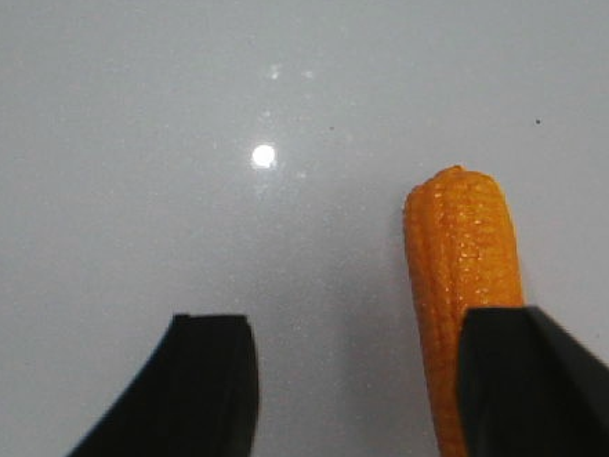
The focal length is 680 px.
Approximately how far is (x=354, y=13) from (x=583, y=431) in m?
0.315

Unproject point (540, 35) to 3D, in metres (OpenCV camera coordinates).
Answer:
(0.122, -0.100, 0.340)

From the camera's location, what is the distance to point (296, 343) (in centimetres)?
29.7

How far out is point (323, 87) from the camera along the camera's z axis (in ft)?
1.139

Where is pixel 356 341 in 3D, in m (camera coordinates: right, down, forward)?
(0.022, 0.048, 0.293)

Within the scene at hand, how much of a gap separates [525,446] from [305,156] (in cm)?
25.5

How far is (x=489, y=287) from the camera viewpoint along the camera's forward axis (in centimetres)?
25.0

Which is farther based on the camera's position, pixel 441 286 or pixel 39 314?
pixel 39 314

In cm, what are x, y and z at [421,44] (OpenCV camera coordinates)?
(6.2, -9.6, 34.9)

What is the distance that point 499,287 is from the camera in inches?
9.85

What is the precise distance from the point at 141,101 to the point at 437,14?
16.4 centimetres

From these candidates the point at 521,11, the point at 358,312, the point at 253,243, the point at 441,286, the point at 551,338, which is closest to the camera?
the point at 551,338

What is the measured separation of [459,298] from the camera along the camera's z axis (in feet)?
0.821

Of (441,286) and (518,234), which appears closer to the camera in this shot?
(441,286)

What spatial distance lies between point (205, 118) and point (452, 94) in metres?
0.127

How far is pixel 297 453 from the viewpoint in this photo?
27.9 centimetres

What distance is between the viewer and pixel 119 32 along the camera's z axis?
1.254 feet

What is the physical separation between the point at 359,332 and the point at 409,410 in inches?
1.48

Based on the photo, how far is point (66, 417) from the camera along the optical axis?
0.977 ft

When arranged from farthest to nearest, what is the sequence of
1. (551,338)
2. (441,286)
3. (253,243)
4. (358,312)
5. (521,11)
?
(521,11) → (253,243) → (358,312) → (441,286) → (551,338)

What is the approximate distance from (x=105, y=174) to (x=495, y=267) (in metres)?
0.198

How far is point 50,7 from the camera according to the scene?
39.7 cm
